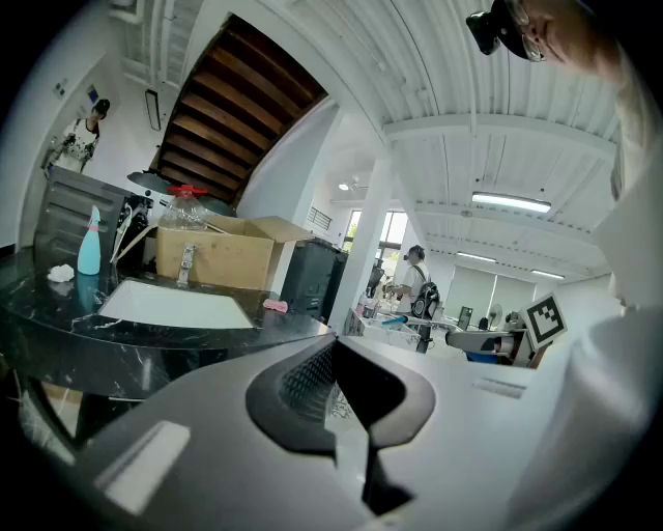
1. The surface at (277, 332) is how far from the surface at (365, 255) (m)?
Looks like 1.328 m.
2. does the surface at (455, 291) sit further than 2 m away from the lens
yep
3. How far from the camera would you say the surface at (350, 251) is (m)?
I'd estimate 1.758 m.
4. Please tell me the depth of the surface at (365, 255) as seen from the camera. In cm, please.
Depth: 163.6 cm.
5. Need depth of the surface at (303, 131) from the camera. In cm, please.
Maybe 145.7 cm.
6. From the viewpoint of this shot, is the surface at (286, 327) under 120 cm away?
yep
